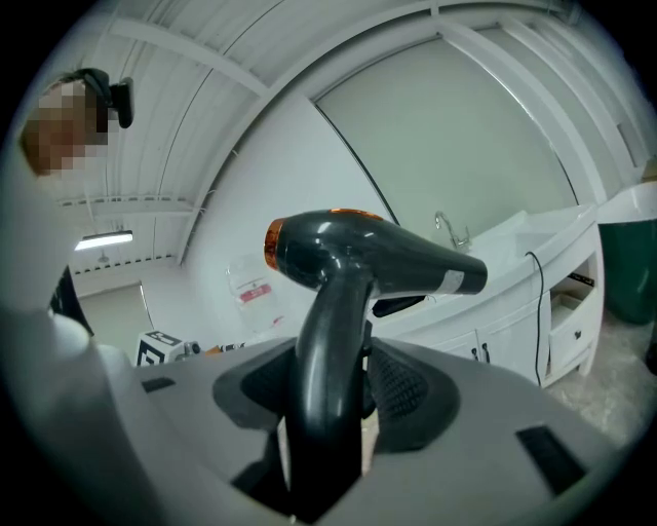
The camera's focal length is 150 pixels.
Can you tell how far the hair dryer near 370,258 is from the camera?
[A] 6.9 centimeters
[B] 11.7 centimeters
B
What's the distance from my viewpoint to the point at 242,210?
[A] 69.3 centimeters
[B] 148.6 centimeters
B
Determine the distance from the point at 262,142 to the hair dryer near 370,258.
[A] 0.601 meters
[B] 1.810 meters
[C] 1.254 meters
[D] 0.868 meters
B
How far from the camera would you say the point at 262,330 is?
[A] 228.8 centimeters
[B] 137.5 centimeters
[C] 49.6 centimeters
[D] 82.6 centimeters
D
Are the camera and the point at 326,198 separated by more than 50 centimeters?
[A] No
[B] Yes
B
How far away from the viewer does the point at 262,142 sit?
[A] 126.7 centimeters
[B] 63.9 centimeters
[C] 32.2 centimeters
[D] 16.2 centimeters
A
